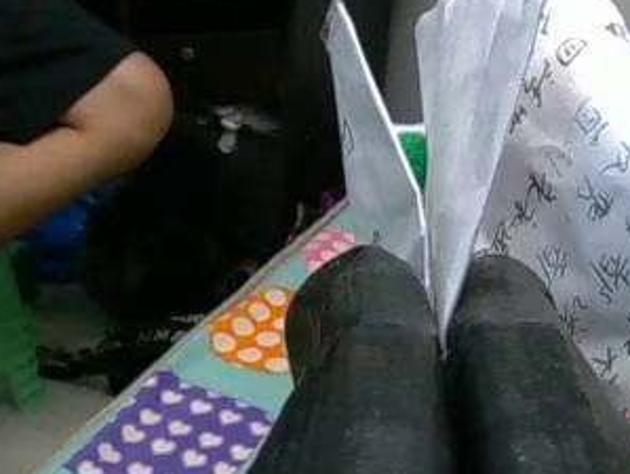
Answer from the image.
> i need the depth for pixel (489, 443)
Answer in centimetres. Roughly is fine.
6 centimeters
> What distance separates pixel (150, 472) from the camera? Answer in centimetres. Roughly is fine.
61 centimeters
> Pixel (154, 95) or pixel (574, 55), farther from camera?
Pixel (154, 95)
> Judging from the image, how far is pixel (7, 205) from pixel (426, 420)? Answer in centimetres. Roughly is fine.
93 centimeters
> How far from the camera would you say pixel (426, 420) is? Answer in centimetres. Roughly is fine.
6 centimeters
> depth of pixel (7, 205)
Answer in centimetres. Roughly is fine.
93 centimeters
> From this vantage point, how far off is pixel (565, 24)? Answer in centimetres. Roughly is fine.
13 centimeters
